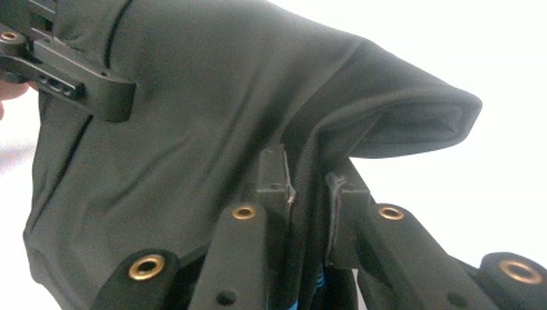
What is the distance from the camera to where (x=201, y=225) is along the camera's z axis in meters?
0.104

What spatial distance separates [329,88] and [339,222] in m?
0.047

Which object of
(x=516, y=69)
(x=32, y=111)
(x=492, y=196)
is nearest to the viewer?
(x=492, y=196)

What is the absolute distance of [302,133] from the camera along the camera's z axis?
9.7 cm

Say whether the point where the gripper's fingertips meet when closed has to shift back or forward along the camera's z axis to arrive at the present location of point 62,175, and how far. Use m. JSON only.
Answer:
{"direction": "forward", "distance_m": 0.027}

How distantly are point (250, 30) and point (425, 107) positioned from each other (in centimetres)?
7.1

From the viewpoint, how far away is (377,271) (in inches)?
2.40

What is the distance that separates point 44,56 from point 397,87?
13.9 centimetres

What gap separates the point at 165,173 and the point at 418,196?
14.5 centimetres

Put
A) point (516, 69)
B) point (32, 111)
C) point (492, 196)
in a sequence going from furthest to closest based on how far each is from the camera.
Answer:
1. point (32, 111)
2. point (516, 69)
3. point (492, 196)

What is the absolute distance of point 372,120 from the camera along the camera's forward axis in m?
0.093

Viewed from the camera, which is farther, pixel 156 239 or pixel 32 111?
pixel 32 111

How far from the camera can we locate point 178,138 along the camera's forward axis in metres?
0.120

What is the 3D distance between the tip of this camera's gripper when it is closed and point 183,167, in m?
0.045

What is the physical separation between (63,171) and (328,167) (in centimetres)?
13.2

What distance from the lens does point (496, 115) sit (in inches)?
7.57

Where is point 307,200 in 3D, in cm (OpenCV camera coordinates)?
(1.0, 1.4, 8.4)

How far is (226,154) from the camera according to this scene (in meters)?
0.104

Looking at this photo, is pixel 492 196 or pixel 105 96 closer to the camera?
pixel 105 96

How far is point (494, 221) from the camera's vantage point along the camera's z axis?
15.5 cm

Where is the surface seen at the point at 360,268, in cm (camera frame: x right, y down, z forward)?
(2.3, 3.0, 7.5)

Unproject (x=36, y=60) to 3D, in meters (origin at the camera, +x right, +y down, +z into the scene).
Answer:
(-0.100, -0.040, 0.117)

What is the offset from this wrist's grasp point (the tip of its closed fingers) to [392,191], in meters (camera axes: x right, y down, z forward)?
(0.066, 0.017, 0.063)

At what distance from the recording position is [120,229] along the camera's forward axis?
0.121 meters

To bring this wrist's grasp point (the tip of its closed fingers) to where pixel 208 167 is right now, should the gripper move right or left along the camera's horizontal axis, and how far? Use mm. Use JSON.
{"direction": "left", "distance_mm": 34}

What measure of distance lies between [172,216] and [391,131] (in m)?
0.088

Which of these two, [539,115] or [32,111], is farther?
[32,111]
